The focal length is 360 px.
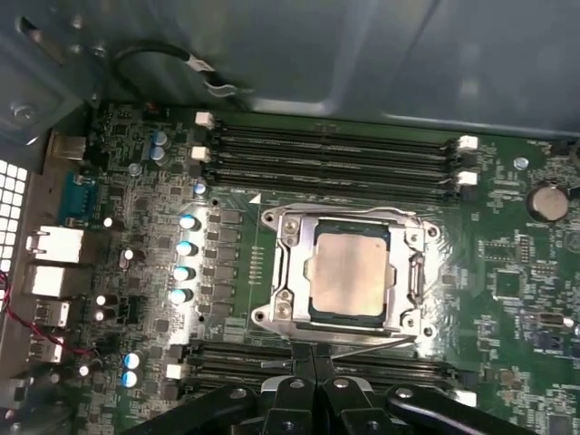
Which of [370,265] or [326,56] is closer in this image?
[326,56]

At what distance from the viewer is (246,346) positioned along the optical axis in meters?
0.197

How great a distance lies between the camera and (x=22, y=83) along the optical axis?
138 mm

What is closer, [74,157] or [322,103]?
[74,157]

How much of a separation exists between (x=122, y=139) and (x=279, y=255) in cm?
11.7

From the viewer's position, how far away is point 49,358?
0.596 ft

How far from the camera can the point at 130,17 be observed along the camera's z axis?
0.479 feet

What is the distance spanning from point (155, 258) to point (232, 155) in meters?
0.074

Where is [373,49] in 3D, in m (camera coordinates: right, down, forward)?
(0.036, -0.073, 0.151)

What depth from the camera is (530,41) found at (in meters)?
0.136

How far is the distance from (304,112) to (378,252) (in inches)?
3.67

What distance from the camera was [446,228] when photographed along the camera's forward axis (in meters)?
0.207

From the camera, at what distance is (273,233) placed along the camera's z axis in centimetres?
20.6

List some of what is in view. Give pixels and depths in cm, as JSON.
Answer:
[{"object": "cpu cover", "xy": [287, 264], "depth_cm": 19.9}]

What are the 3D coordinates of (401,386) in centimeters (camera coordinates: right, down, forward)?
(3.5, 5.1, 11.1)

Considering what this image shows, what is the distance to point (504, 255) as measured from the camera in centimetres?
20.6

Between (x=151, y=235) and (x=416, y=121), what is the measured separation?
0.168 metres

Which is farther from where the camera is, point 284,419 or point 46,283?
point 46,283
